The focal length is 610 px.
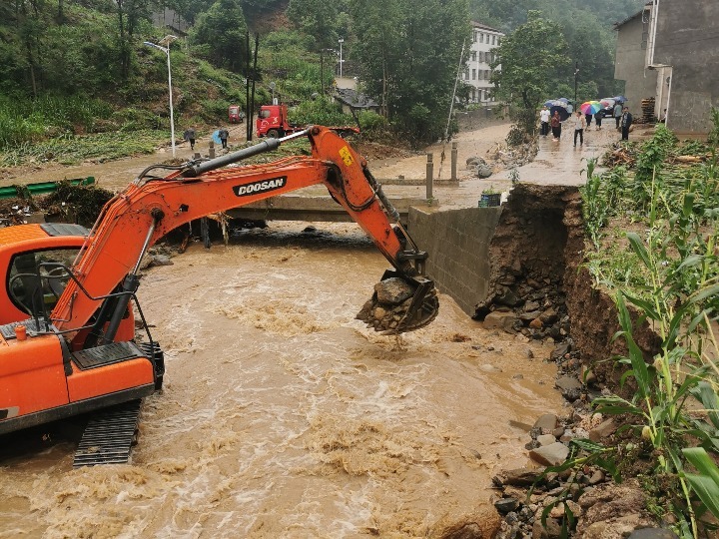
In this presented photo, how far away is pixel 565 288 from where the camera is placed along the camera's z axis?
38.8 ft

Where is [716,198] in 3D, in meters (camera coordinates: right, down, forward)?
(5.47, -1.09, 9.39)

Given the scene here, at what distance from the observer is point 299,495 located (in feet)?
23.2

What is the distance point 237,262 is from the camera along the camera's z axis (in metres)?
17.4

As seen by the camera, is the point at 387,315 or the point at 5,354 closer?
the point at 5,354

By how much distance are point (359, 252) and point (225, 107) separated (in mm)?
28061

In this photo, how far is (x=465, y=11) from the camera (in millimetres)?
40719

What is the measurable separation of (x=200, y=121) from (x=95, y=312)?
3483 cm

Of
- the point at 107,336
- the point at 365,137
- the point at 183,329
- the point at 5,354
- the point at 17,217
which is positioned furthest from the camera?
the point at 365,137

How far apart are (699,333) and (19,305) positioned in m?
7.90

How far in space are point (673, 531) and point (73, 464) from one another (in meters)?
6.26

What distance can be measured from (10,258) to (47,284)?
674 millimetres

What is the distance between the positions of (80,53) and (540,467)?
4219 cm

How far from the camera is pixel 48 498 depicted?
675cm

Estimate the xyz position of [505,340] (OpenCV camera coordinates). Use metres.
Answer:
(2.85, 1.39, 11.94)

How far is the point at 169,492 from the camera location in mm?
7027

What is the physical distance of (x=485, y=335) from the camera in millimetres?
12219

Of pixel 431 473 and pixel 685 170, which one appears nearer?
pixel 431 473

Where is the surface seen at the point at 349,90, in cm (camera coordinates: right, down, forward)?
(-90, -1535, 5250)

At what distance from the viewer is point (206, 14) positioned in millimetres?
53125

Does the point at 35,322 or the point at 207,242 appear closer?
the point at 35,322

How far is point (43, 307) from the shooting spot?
22.8 feet

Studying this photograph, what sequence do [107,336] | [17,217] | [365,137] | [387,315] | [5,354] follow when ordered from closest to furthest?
[5,354] < [107,336] < [387,315] < [17,217] < [365,137]
